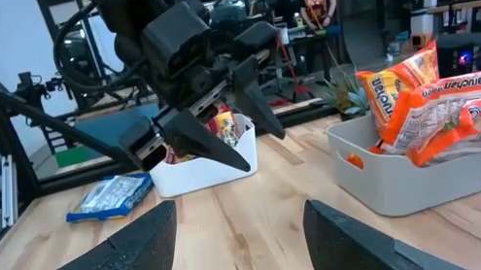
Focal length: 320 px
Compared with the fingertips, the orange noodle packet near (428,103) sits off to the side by 0.205 m right.
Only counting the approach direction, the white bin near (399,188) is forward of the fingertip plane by 0.210 m.
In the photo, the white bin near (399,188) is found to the right of the gripper.
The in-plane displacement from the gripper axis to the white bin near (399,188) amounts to 0.184 m right and 0.089 m down.
